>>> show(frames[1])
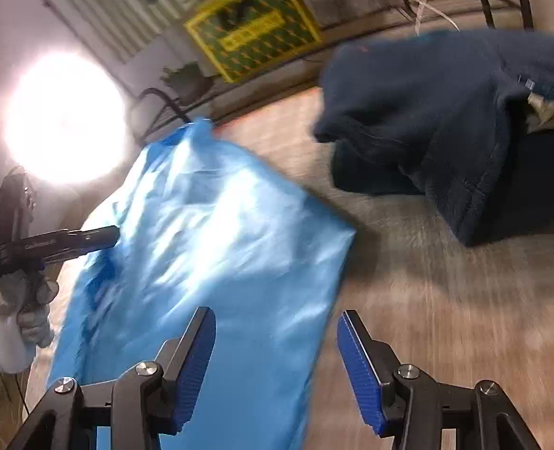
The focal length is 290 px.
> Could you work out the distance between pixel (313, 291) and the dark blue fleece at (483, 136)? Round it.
The direct distance between pixel (313, 291) and the dark blue fleece at (483, 136) works out to 15 centimeters.
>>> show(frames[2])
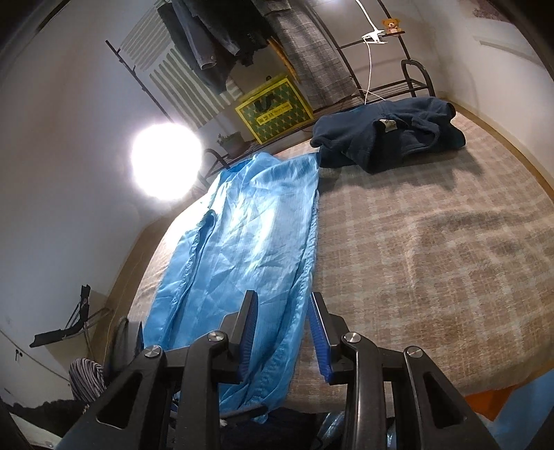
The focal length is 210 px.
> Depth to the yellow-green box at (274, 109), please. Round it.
From the lens, the yellow-green box at (274, 109) is about 96 centimeters away.
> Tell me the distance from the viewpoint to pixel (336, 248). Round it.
Pixel (336, 248) appears at a camera distance of 30 centimeters.
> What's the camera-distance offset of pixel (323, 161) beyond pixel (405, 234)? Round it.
The offset in depth of pixel (323, 161) relative to pixel (405, 234) is 18 centimeters.
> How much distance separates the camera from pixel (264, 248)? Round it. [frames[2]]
Relative to the camera, pixel (264, 248) sits at a depth of 35 centimeters.
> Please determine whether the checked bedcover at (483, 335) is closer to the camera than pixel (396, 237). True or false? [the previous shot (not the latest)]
True.
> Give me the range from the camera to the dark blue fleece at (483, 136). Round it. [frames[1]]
The depth at the dark blue fleece at (483, 136) is 15 centimeters.
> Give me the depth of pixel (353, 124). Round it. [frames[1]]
From the look of it, pixel (353, 124) is 18 centimeters from the camera.
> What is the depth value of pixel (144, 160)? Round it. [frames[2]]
The depth at pixel (144, 160) is 79 centimeters.
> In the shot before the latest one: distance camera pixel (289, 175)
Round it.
The z-distance from the camera to pixel (289, 175) is 31 centimeters.
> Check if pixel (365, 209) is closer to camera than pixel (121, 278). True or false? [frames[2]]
True.
